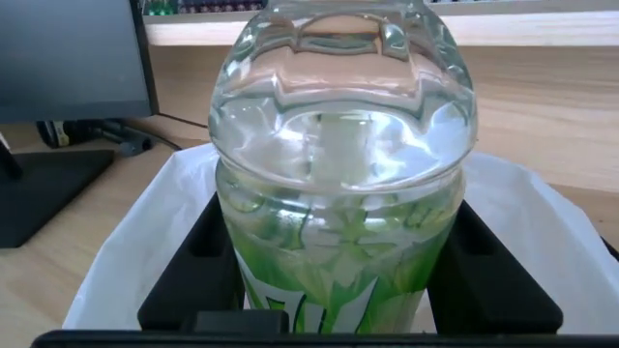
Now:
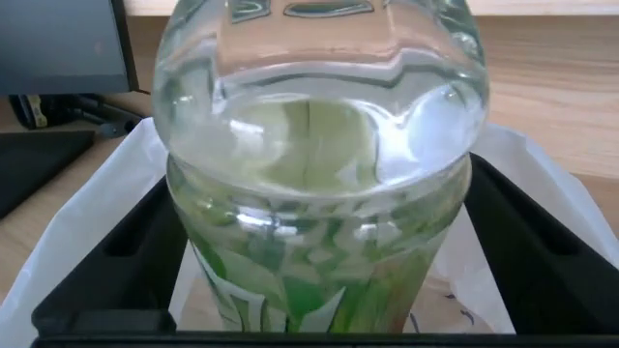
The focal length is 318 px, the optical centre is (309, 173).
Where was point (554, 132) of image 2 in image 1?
[559, 148]
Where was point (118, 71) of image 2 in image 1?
[141, 97]
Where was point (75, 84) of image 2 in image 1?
[101, 110]
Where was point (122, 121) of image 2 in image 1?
[140, 139]
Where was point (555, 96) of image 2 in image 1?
[559, 113]
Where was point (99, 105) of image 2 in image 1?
[121, 128]
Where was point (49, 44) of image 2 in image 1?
[79, 74]
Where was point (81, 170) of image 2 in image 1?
[103, 188]
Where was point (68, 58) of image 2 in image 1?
[95, 86]
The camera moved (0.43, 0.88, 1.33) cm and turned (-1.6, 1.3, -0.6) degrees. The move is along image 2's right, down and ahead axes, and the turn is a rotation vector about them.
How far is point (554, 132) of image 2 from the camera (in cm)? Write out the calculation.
In image 1: (559, 148)
Lens distortion: small
With the camera's turn undone = (559, 148) rotated by (1.6, -1.3, 0.6) degrees = (548, 142)
Shift in y = 142 − 132 = 10 px
Pixels from centre = 142 − 173 = -31 px
Depth = (focal length × move down − pixels from centre × move ahead) ÷ shift = (318 × 0.88 − (-31) × 1.33) ÷ 10 = (279.84 − (-41.23)) ÷ 10 = 321.07 ÷ 10 = 32.1 cm
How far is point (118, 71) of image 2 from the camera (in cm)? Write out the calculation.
In image 1: (141, 97)
Lens distortion: small
With the camera's turn undone = (141, 97) rotated by (1.6, -1.3, 0.6) degrees = (131, 85)
Shift in y = 85 − 71 = 14 px
Pixels from centre = 85 − 173 = -88 px
Depth = (focal length × move down − pixels from centre × move ahead) ÷ shift = (318 × 0.88 − (-88) × 1.33) ÷ 14 = (279.84 − (-117.04)) ÷ 14 = 396.88 ÷ 14 = 28.3 cm
